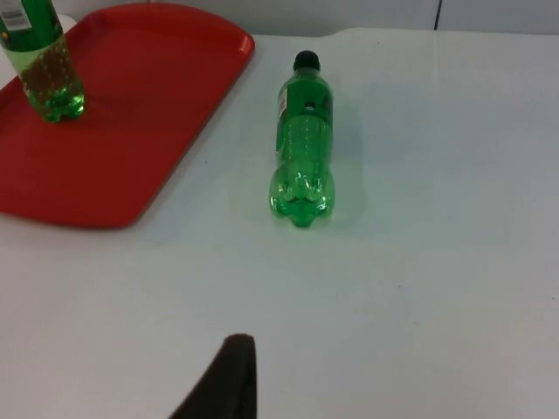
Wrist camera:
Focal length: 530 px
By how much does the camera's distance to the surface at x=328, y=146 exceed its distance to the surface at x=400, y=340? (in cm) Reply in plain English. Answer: The distance from the camera to the surface at x=328, y=146 exceeds that to the surface at x=400, y=340 by 9.3 centimeters.
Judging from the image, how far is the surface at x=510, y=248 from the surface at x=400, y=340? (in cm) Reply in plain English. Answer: The surface at x=510, y=248 and the surface at x=400, y=340 are 14.3 centimeters apart.
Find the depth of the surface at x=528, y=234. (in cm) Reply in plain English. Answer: In camera coordinates, the surface at x=528, y=234 has a depth of 48.9 centimeters.
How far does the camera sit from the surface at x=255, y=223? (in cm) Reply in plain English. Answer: Seen from the camera, the surface at x=255, y=223 lies at a depth of 51.2 centimeters.
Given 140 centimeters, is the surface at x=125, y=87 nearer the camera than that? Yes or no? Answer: Yes
